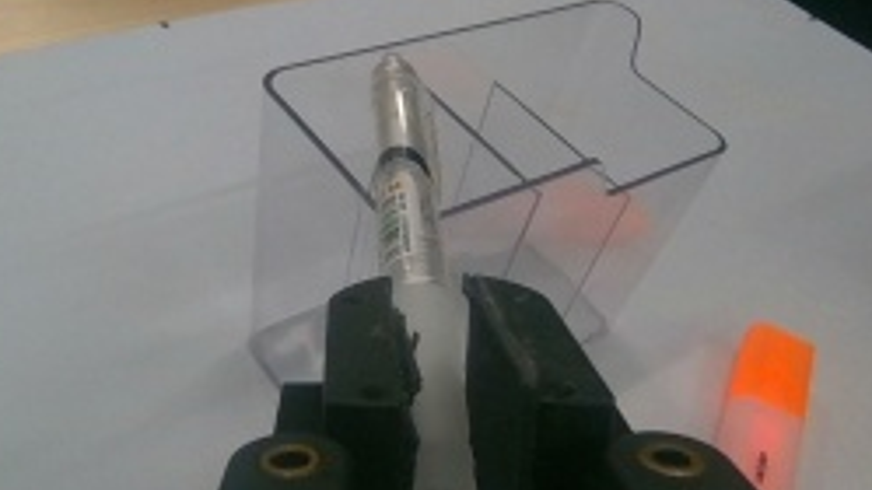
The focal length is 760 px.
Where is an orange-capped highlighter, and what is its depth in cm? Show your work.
Pixel: (758, 435)
Edges: (723, 410), (803, 422)
Apparent span = sqrt((803 - 723)^2 + (422 - 410)^2) = 81 px
Real span ≈ 2.6 cm
Distance = focal length * real span / apparent span = 760 * 2.6 / 81 = 24.4 cm
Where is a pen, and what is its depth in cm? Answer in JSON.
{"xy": [407, 176], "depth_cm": 12.5}
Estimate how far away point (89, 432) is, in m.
0.230
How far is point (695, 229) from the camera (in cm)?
33.7
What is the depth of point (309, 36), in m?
0.393
